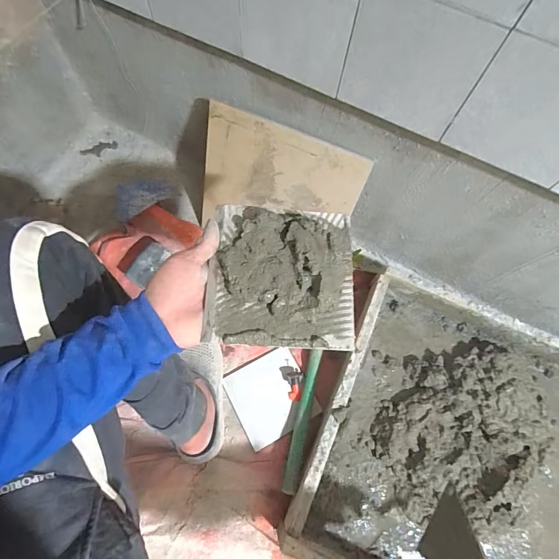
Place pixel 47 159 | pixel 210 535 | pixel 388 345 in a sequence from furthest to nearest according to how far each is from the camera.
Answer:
pixel 47 159
pixel 388 345
pixel 210 535

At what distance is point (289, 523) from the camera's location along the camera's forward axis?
0.560 metres

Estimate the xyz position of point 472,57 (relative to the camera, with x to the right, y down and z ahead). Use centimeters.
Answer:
(19.9, -22.9, 36.9)

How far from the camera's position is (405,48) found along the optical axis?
38.9 cm

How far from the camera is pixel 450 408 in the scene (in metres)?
0.661

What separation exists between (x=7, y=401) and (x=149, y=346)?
4.31 inches

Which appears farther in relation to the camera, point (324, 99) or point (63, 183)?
point (63, 183)

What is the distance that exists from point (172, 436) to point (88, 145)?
0.733 metres

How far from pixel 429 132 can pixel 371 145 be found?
0.112 meters

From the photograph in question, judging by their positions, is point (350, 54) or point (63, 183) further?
point (63, 183)

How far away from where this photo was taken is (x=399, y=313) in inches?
29.79

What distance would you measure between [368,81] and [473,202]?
0.256 metres

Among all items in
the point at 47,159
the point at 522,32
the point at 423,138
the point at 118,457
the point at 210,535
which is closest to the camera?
the point at 522,32

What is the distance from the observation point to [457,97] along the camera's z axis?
16.21 inches

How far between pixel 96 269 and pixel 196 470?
0.437m

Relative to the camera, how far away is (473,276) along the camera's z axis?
717mm

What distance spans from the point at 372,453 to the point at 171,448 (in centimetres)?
37.0

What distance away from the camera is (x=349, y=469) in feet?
2.131

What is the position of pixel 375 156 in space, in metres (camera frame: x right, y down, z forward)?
(0.156, -0.200, 0.579)

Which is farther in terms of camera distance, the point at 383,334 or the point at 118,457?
the point at 383,334

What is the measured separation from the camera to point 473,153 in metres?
0.467

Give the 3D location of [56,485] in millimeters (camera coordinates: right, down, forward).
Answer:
(-197, 182, 314)

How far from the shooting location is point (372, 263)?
820mm
